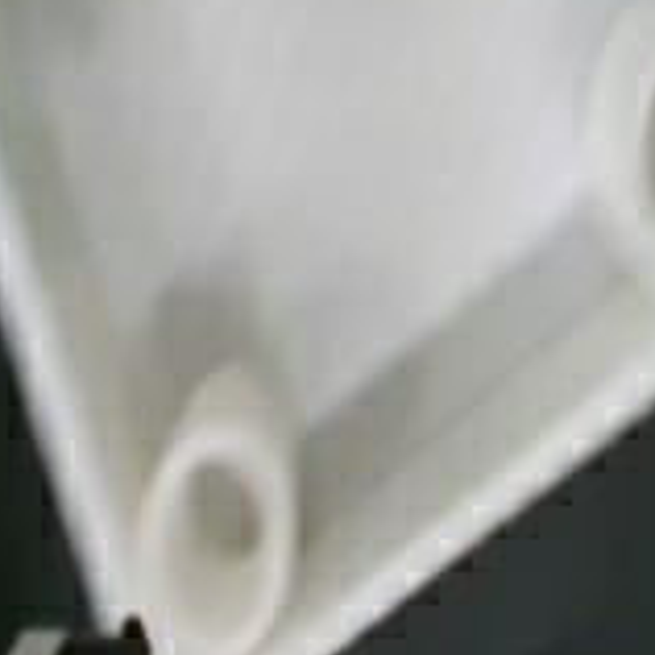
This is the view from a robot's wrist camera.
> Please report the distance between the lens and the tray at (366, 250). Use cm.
About 19.3cm
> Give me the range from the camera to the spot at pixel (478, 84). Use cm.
About 18.6cm
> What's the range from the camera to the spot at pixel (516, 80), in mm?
About 186mm
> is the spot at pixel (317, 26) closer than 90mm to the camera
No
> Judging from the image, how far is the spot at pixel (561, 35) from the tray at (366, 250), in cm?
About 6.6cm
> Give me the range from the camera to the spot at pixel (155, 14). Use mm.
About 181mm
